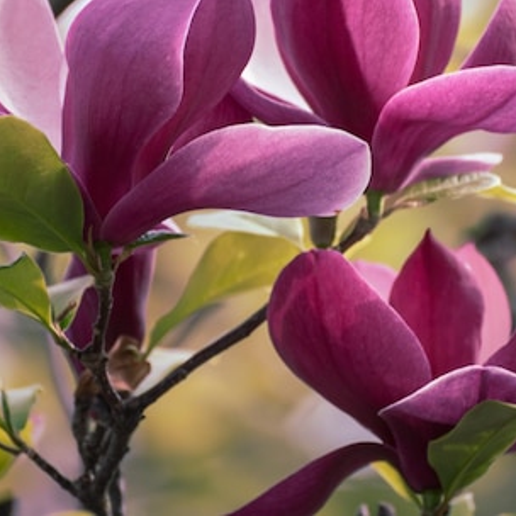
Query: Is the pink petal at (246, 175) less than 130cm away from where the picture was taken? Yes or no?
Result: yes
